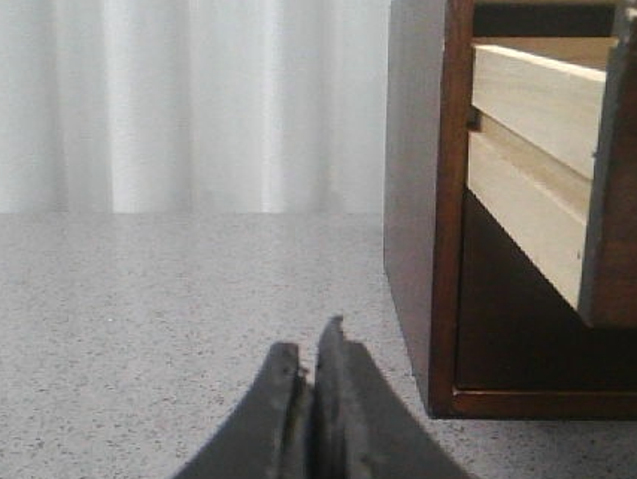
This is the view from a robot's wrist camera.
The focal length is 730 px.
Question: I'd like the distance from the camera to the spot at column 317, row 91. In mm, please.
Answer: around 756 mm

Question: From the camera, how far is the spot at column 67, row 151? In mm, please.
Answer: around 768 mm

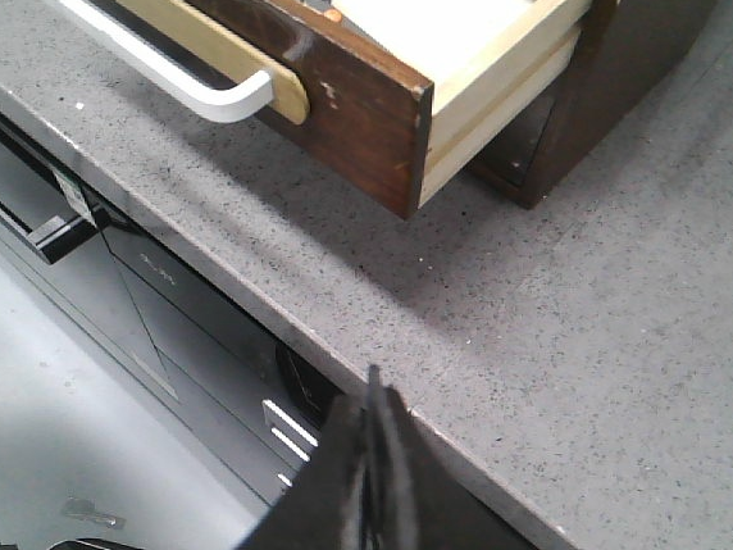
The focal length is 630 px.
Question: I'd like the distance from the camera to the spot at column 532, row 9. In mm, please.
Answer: around 288 mm

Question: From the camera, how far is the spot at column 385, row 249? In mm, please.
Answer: around 419 mm

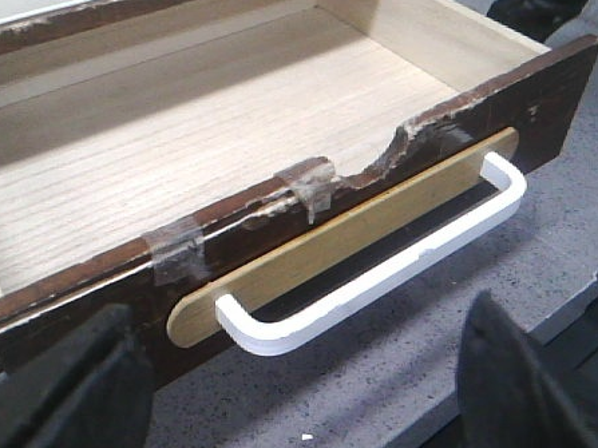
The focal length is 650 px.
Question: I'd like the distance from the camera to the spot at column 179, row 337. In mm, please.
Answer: around 256 mm

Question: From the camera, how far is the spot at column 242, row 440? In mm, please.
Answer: around 375 mm

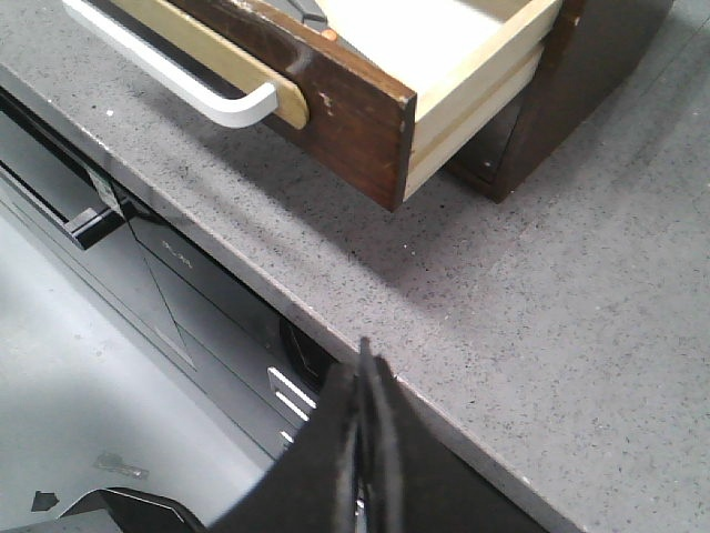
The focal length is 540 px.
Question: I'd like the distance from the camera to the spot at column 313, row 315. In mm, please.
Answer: around 382 mm

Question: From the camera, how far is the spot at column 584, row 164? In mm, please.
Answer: around 473 mm

